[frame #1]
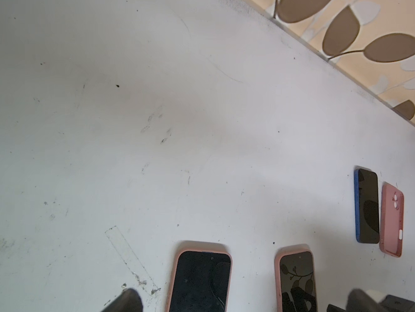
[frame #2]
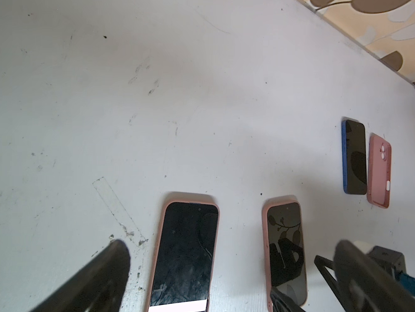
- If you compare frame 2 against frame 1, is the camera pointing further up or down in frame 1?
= up
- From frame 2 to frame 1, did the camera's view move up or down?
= up
